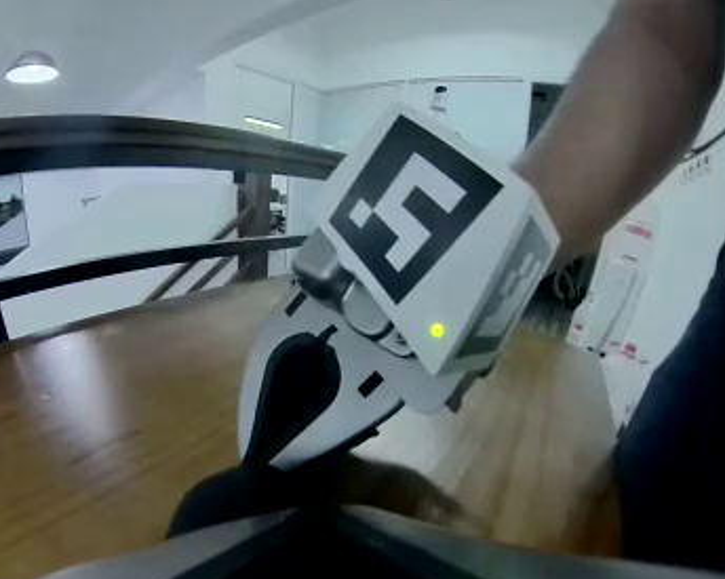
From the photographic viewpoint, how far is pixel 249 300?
47.8 centimetres

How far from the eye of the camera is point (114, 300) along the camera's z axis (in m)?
1.609

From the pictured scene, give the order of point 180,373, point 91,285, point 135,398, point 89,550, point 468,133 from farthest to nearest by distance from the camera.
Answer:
point 468,133 > point 91,285 > point 180,373 > point 135,398 > point 89,550

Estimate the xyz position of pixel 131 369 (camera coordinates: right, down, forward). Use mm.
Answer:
(-218, 70, 246)

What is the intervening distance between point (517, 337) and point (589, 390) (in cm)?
14.5

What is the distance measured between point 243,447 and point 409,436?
0.129 meters

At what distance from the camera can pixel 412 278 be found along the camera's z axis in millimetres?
106

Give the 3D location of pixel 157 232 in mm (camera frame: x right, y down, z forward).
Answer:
(-1306, -418, 1820)

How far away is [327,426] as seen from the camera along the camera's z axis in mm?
141

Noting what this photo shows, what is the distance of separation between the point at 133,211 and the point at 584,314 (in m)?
3.325

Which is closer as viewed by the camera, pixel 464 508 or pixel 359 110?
pixel 464 508

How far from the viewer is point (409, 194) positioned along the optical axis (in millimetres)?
109

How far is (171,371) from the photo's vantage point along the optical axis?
0.254 m

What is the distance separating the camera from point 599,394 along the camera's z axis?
0.337 meters

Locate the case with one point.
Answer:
(230, 493)

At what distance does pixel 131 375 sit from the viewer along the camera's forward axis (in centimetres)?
23.7

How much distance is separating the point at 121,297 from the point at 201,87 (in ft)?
8.110

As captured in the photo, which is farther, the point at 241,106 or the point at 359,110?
the point at 359,110
